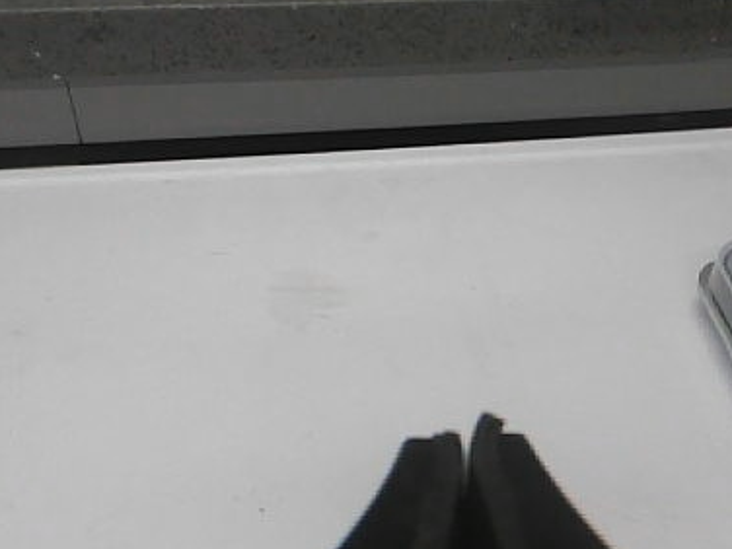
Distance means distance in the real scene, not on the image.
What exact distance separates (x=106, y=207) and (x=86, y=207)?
1.0 centimetres

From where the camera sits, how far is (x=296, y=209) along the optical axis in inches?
21.28

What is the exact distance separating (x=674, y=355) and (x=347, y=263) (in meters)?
0.17

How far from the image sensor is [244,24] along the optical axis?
52.3 centimetres

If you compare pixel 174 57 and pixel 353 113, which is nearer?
pixel 174 57

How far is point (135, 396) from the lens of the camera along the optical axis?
1.432ft

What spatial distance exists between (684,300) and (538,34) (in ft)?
0.58

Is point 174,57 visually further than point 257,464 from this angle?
Yes

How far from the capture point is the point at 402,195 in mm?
548

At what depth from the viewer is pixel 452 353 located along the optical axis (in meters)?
0.45

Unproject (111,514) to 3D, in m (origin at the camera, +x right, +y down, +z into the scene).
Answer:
(-0.099, 0.094, 0.389)

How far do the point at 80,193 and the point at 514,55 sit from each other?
25.8 centimetres

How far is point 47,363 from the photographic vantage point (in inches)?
17.88

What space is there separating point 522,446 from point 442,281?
14.84 inches

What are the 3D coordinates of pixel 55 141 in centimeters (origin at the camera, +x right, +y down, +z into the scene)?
(-17.9, -7.7, 57.9)

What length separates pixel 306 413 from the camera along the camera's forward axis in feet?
1.39

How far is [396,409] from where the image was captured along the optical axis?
0.42m

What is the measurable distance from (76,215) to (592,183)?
0.950 feet

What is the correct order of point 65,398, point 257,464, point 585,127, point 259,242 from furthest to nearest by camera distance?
point 585,127, point 259,242, point 65,398, point 257,464

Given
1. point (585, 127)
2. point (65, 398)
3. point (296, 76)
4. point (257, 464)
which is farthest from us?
point (585, 127)

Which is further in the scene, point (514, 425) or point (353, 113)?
point (353, 113)

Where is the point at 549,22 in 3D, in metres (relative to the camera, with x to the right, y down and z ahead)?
(0.105, -0.144, 0.538)

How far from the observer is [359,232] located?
0.52m
